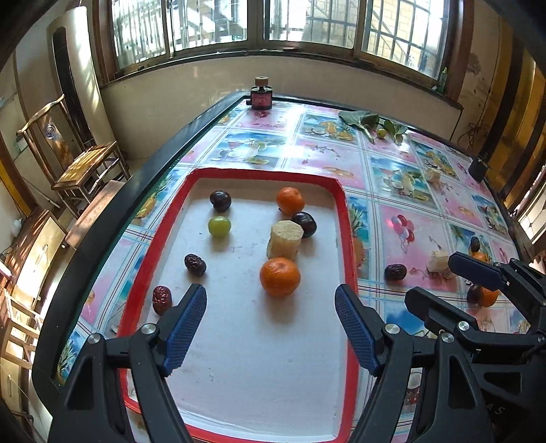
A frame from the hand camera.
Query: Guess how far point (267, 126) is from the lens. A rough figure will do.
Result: 41 cm.
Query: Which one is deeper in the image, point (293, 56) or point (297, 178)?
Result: Point (293, 56).
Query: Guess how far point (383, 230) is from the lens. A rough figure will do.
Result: 25 cm.
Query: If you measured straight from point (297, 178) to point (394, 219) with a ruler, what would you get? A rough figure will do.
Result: 15 cm.
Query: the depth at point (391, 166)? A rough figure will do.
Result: 34 cm.
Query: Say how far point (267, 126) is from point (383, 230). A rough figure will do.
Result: 32 cm.
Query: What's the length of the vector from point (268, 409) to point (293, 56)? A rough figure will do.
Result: 133 cm.
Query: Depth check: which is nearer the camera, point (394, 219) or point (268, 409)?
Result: Point (268, 409).
